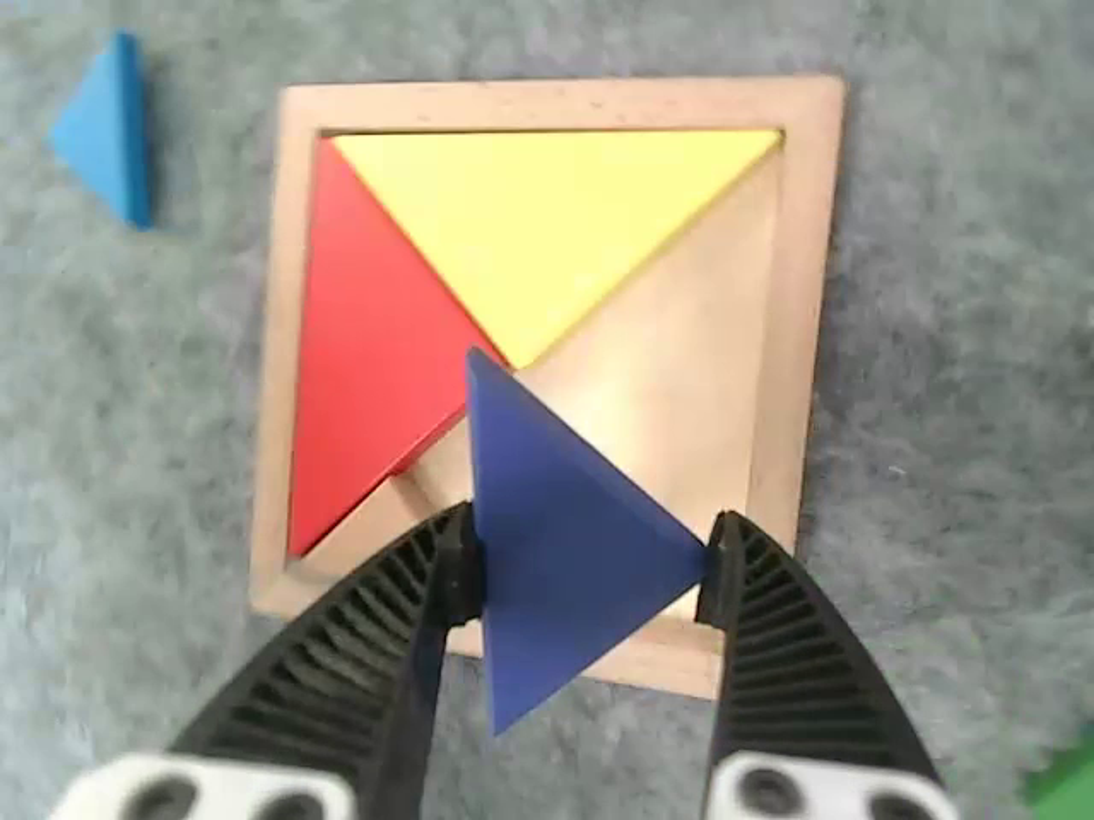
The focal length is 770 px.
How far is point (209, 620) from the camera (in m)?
0.195
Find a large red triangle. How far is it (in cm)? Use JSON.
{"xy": [361, 366], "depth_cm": 17.5}
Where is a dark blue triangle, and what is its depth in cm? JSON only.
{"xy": [556, 547], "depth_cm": 11.4}
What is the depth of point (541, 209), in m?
0.163
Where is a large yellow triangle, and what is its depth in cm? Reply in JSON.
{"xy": [556, 212], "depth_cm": 16.2}
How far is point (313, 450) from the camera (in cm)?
17.9
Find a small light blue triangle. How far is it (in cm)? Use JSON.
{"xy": [111, 128], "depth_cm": 19.0}
